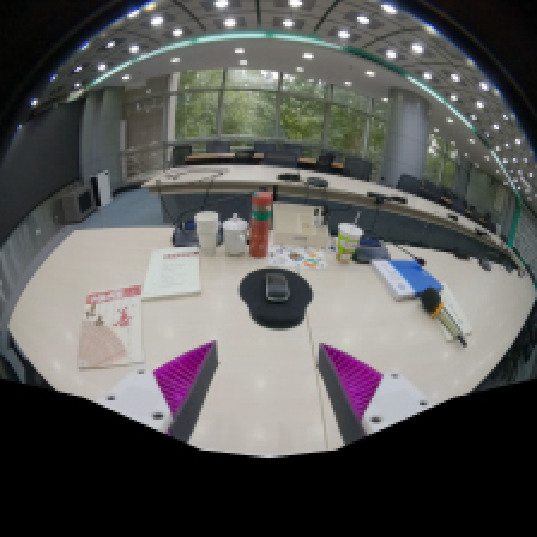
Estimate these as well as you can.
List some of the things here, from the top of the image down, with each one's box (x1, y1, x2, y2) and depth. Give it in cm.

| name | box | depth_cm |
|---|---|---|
| red bottle | [249, 192, 273, 257] | 67.2 |
| white lidded mug | [194, 211, 221, 254] | 63.5 |
| white paper cup | [194, 211, 218, 233] | 63.5 |
| white lidded mug | [223, 213, 249, 254] | 66.3 |
| green and white cup | [336, 223, 362, 264] | 67.8 |
| colorful sticker sheet | [268, 245, 328, 268] | 76.2 |
| white paper notebook | [141, 247, 201, 300] | 61.1 |
| blue book | [372, 259, 441, 300] | 66.1 |
| red and beige booklet | [77, 285, 144, 369] | 40.8 |
| black microphone | [420, 288, 467, 348] | 53.7 |

